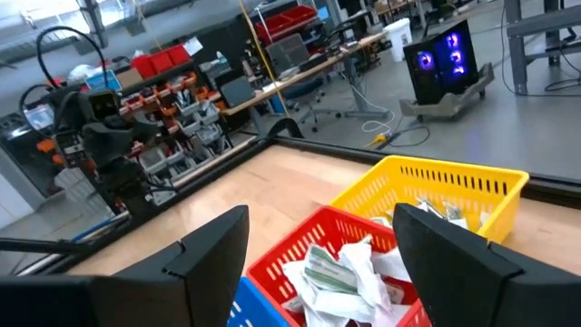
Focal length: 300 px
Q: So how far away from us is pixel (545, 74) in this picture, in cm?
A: around 244 centimeters
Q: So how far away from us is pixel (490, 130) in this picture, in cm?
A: around 206 centimeters
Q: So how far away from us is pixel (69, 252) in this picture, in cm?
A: around 62 centimeters
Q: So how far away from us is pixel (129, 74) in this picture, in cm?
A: around 210 centimeters
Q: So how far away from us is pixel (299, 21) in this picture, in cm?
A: around 556 centimeters
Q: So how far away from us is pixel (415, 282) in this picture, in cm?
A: around 9 centimeters
